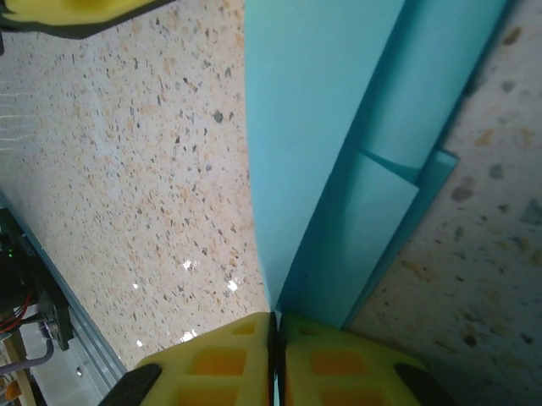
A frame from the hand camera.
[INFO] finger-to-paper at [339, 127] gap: 6cm
